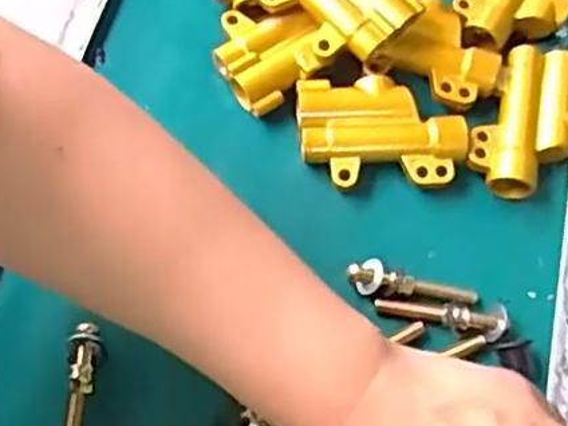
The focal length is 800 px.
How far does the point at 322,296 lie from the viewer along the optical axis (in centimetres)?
30.3

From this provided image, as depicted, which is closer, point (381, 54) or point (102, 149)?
point (102, 149)

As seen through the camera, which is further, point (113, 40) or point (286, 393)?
point (113, 40)

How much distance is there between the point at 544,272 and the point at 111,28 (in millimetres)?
261

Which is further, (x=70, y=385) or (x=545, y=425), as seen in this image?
(x=70, y=385)

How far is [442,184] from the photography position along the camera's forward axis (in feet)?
1.338

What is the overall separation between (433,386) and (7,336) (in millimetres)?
186

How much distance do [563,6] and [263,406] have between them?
28.8 centimetres

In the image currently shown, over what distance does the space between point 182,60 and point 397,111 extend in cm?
12.0

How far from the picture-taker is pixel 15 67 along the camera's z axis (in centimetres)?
26.2

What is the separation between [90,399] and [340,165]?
0.163 meters

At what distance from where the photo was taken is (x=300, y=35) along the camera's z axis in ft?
1.386

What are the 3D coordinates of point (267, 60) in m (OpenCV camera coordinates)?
(-0.009, -0.080, 0.419)

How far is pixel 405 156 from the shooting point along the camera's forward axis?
1.331 ft

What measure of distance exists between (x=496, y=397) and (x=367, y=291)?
8.9 centimetres

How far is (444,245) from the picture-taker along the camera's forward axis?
0.408 metres

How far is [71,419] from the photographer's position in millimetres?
355

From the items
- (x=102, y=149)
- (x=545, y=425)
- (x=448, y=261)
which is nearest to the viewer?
(x=102, y=149)

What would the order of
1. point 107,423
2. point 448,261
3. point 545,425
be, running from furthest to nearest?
point 448,261 → point 107,423 → point 545,425

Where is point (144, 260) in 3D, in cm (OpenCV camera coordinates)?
(-4.9, 1.7, 28.2)

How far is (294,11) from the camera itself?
42.6cm

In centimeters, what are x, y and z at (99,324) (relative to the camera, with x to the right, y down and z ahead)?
(-8.4, 5.1, 36.7)

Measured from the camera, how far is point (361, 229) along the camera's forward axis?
40.8 cm
